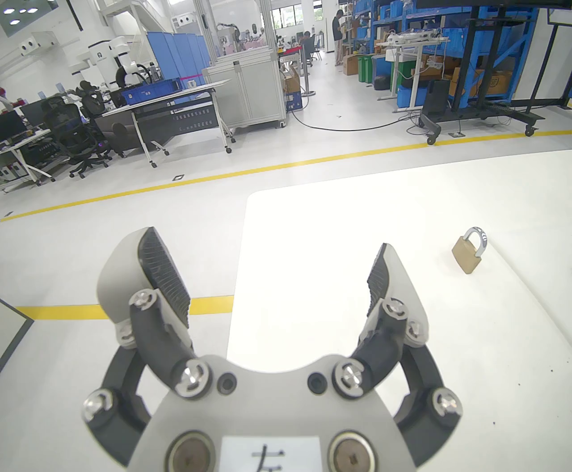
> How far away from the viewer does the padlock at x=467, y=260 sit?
0.29 m.
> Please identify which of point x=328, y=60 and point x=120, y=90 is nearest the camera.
Point x=120, y=90.
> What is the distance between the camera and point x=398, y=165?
1.82 m.
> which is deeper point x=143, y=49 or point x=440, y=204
Point x=143, y=49.
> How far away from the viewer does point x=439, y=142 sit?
1.95 m.
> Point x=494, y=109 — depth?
1.91 m.
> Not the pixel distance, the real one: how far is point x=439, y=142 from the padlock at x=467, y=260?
2.28 m.
